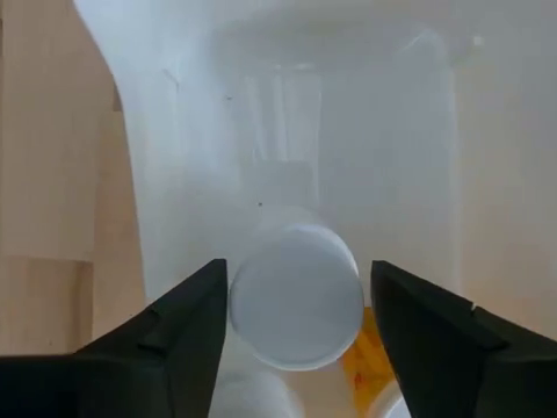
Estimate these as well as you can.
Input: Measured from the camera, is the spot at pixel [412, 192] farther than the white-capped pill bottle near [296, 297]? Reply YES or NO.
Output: YES.
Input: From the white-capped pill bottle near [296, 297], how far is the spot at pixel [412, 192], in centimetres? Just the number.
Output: 10.3
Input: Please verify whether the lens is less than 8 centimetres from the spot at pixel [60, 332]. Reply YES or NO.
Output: NO.
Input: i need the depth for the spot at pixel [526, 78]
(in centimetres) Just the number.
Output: 17.4
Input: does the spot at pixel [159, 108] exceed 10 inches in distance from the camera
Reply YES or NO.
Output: NO.
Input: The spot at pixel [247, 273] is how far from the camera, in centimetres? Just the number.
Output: 9.1
